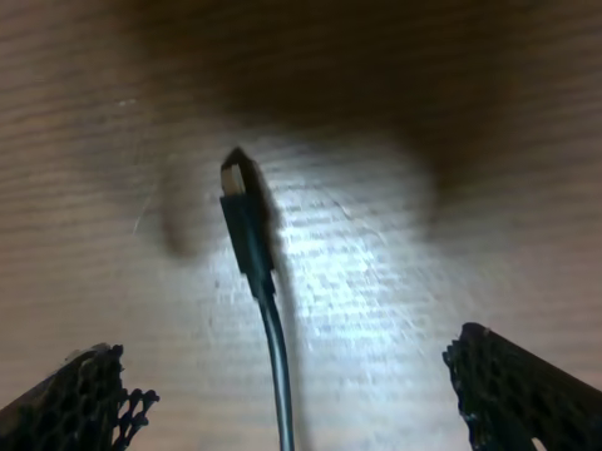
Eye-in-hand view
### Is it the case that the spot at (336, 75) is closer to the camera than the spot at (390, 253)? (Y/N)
Y

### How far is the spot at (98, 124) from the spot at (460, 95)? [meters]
approx. 0.092m

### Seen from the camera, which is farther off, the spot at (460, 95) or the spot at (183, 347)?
the spot at (183, 347)

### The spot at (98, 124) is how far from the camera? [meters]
approx. 0.105m

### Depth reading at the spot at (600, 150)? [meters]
approx. 0.104m

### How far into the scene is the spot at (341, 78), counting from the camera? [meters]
approx. 0.098m

